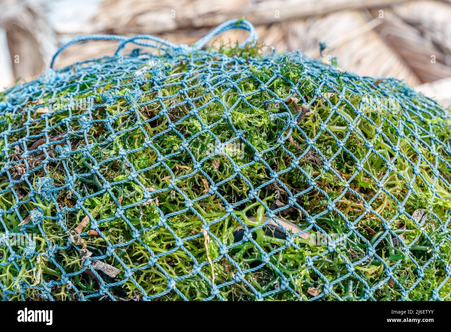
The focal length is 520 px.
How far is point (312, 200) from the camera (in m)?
0.37
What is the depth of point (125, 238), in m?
0.37
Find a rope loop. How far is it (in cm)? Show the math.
Pixel: (167, 43)
Opposite edges: (53, 55), (255, 33)
Apparent span = sqrt((255 - 53)^2 + (55 - 33)^2) = 203 px
Real span: about 20.2 cm
Depth = focal length * real span / apparent span = 520 * 20.2 / 203 = 51.7 cm
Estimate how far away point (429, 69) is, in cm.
75.1
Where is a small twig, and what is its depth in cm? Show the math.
Pixel: (207, 255)
Opposite edges: (202, 228), (213, 285)
Apparent span = sqrt((213 - 202)^2 + (285 - 228)^2) = 58 px
Real span: about 4.0 cm
Depth = focal length * real span / apparent span = 520 * 4.0 / 58 = 35.9 cm
